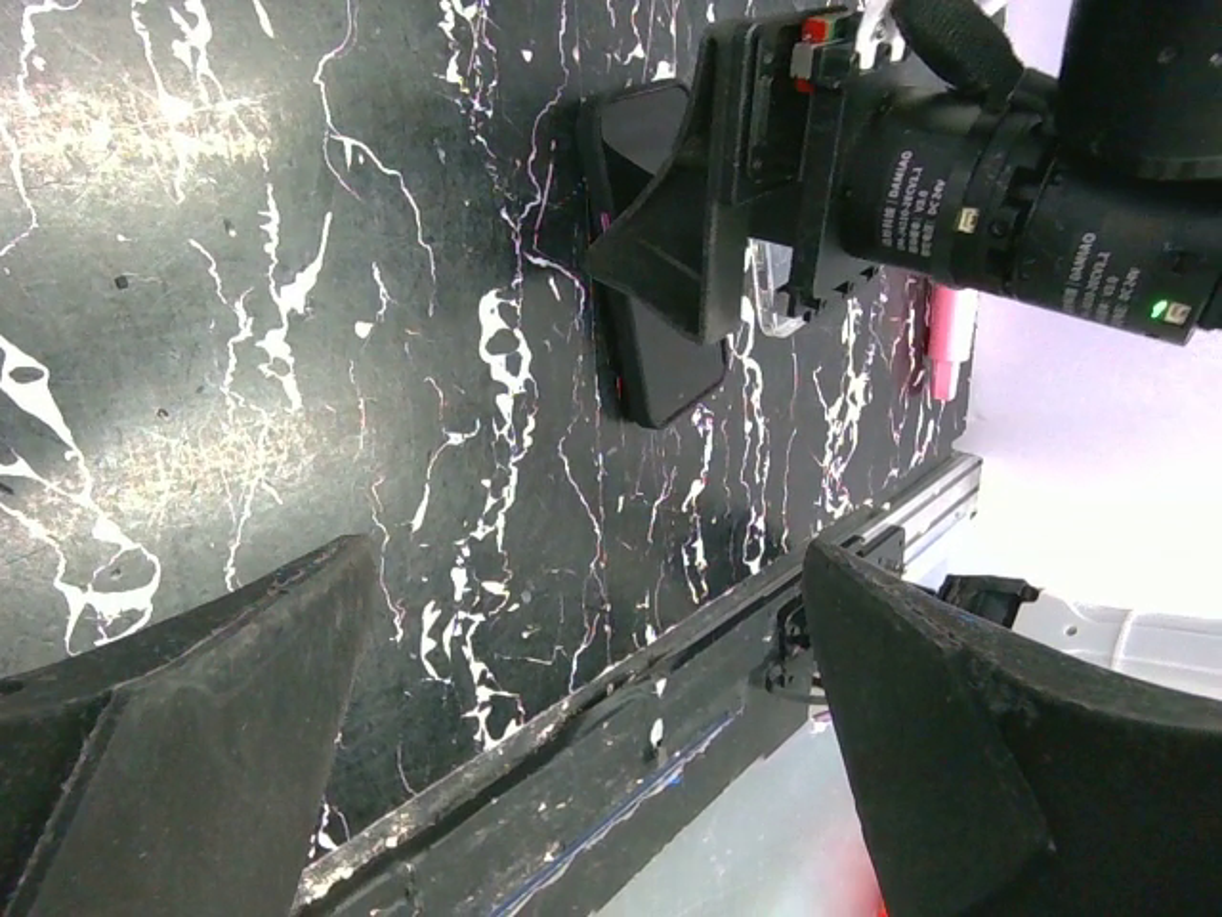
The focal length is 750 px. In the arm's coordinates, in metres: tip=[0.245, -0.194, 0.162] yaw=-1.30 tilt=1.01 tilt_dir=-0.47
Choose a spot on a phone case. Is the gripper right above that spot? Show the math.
Phone case: at (659, 373)
Where the gripper would land: (271, 460)
Offset right in the picture ≈ 0.183 m
Offset up in the picture ≈ 0.020 m
Picture right, in the arm's axes = (cos(yaw), sin(yaw)) = (cos(-1.30), sin(-1.30)) = (0.267, -0.964)
Picture up, in the arm's axes = (-sin(yaw), cos(yaw)) = (0.964, 0.267)
Move = offset right × picture right + offset up × picture up = 0.183 × (0.267, -0.964) + 0.020 × (0.964, 0.267) = (0.068, -0.171) m
Goal = tip + move = (0.245, -0.194) + (0.068, -0.171) = (0.313, -0.365) m
Distance to move = √(0.068² + (-0.171)²) = 0.184 m
Lined up (within 0.02 m)? 0.184 ≥ 0.02, so no
